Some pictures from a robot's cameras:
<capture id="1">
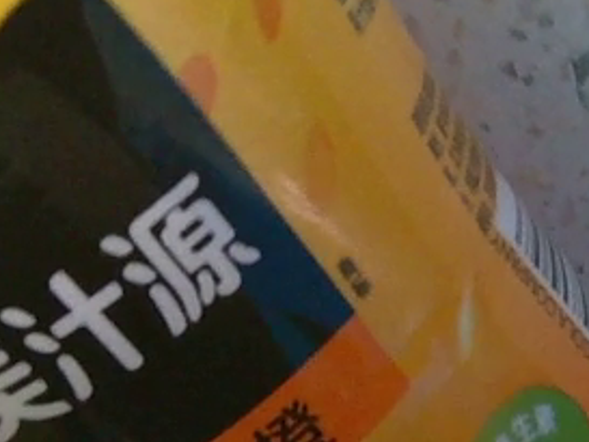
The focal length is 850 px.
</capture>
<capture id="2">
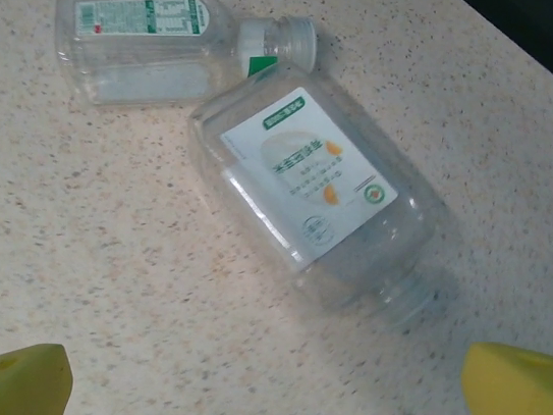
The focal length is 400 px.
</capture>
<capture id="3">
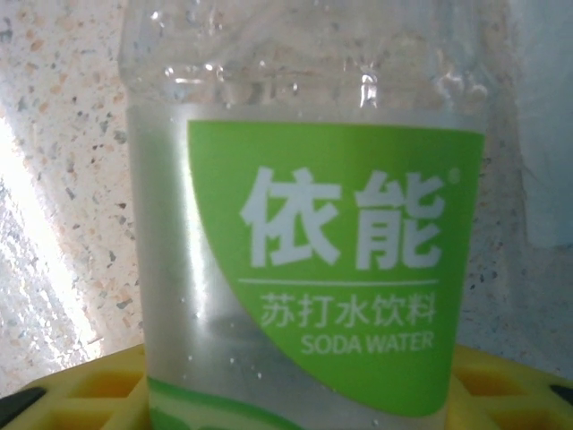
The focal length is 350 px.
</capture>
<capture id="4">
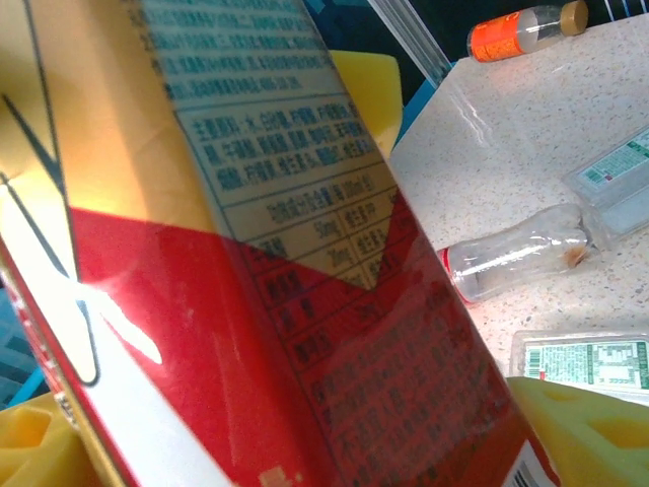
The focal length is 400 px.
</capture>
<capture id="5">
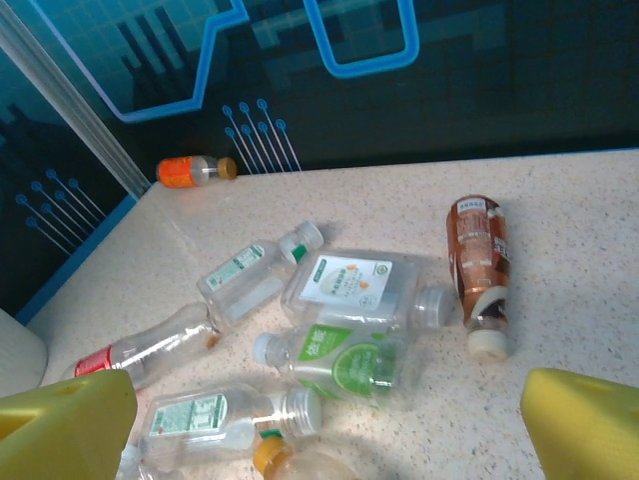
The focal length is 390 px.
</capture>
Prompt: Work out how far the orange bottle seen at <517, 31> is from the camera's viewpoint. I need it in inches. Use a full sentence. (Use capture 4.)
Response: The orange bottle seen at <517, 31> lies at roughly 22.0in from the camera.

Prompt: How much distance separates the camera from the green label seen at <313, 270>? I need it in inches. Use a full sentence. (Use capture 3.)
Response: The green label seen at <313, 270> appears at a camera distance of 1.9in.

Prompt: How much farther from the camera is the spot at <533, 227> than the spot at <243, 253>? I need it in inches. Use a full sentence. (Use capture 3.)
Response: How much farther the spot at <533, 227> is than the spot at <243, 253> from the camera: 2.5in.

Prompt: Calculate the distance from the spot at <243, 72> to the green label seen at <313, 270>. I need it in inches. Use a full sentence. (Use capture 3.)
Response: The segment joining the spot at <243, 72> and the green label seen at <313, 270> has a length of 2.7in.

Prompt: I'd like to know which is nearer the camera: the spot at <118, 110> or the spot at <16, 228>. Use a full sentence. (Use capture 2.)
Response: Between the spot at <118, 110> and the spot at <16, 228>, the lens is nearest to the spot at <16, 228>.

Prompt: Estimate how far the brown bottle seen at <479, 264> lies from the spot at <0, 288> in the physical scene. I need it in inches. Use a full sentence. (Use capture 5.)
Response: distance from the spot at <0, 288> to the brown bottle seen at <479, 264> is roughly 30.7in

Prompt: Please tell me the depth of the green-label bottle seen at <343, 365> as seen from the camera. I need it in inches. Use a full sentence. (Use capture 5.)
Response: Measured from the camera, the green-label bottle seen at <343, 365> is 13.2in away.

